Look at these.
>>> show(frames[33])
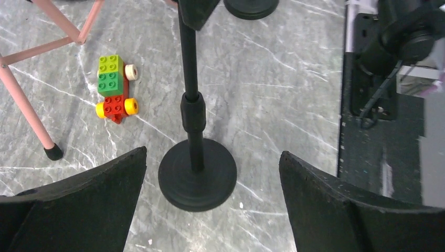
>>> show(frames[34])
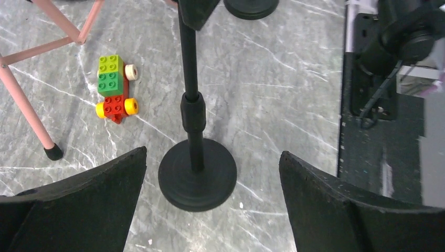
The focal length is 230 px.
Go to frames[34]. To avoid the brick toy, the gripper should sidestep right.
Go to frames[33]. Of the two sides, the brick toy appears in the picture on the left.
